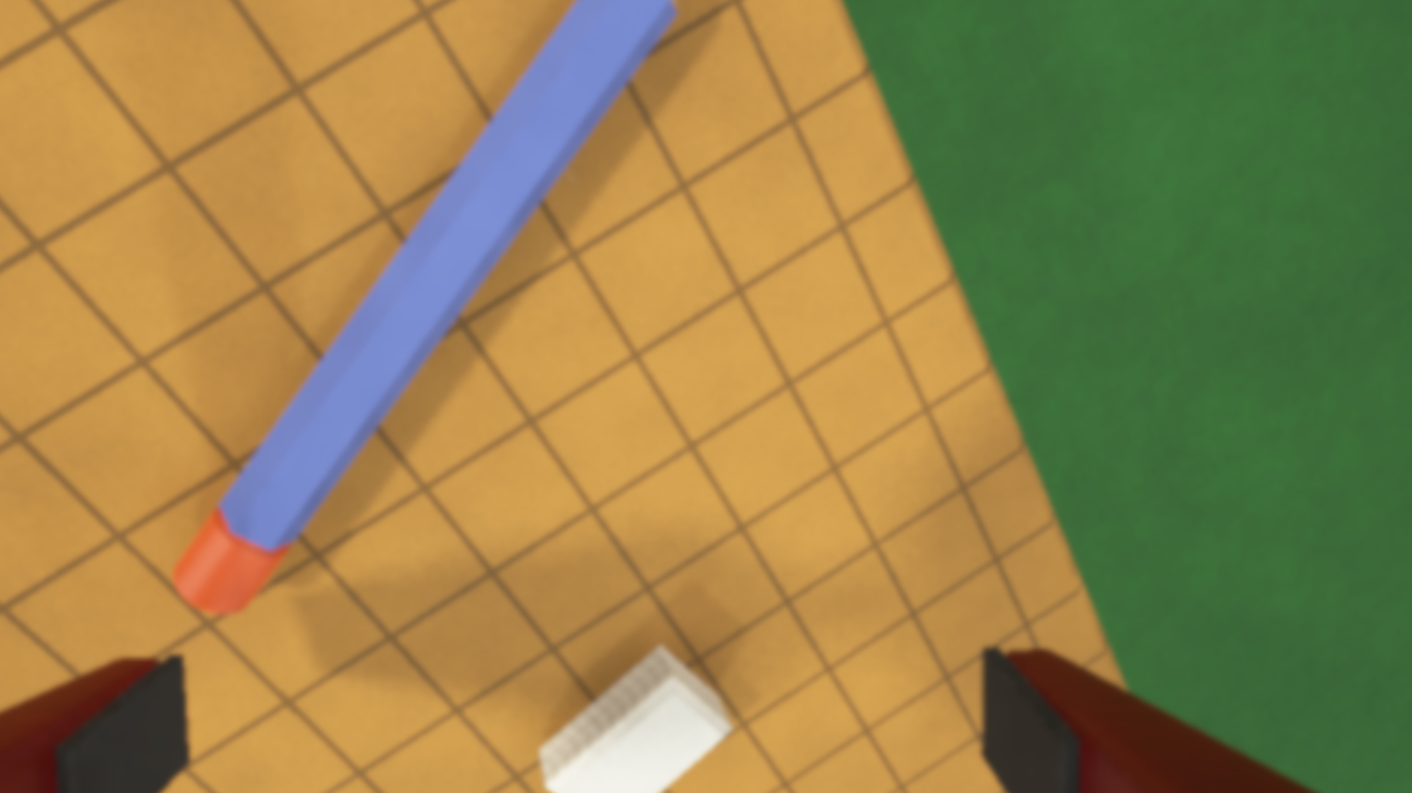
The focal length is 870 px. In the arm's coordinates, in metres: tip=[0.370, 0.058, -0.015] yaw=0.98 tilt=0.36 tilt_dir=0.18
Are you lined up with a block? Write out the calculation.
Block: pixel (635, 740)
Going straight down, the gripper lands at: (544, 555)
Offset right in the image: about 0.011 m
Offset up in the image: about -0.029 m
Image right, in the arm's axes = (cos(yaw), sin(yaw)) = (cos(0.98), sin(0.98)) = (0.557, 0.830)
Image up, in the arm's axes = (-sin(yaw), cos(yaw)) = (-0.830, 0.557)
Move = offset right * image right + offset up * image up = 0.011 * (0.557, 0.830) + (-0.029) * (-0.830, 0.557) = (0.030, -0.007) m
Target = tip + move = (0.370, 0.058) + (0.030, -0.007) = (0.400, 0.051) m
Length of the move = sqrt(0.030^2 + (-0.007)^2) = 0.031 m
Lined up (within 0.02 m)? 0.031 >= 0.02, so no
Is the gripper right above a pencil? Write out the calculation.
Pencil: pixel (451, 251)
Going straight down, the gripper lands at: (544, 555)
Offset right in the image: about -0.011 m
Offset up in the image: about 0.052 m
Image right, in the arm's axes = (cos(yaw), sin(yaw)) = (cos(0.98), sin(0.98)) = (0.557, 0.830)
Image up, in the arm's axes = (-sin(yaw), cos(yaw)) = (-0.830, 0.557)
Move = offset right * image right + offset up * image up = -0.011 * (0.557, 0.830) + 0.052 * (-0.830, 0.557) = (-0.049, 0.020) m
Target = tip + move = (0.370, 0.058) + (-0.049, 0.020) = (0.321, 0.078) m
Length of the move = sqrt((-0.049)^2 + 0.020^2) = 0.053 m
Lined up (within 0.02 m)? 0.053 >= 0.02, so no
